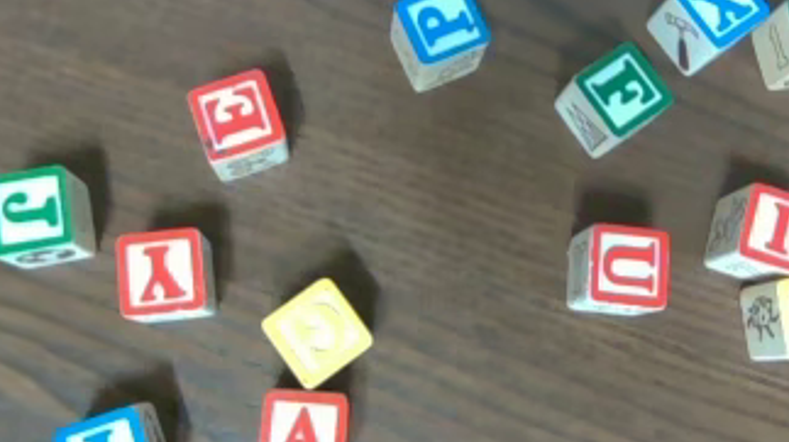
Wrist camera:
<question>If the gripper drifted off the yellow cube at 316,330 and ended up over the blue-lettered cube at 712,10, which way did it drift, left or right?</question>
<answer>right</answer>
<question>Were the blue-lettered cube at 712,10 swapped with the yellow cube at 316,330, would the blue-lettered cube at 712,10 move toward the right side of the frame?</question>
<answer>no</answer>
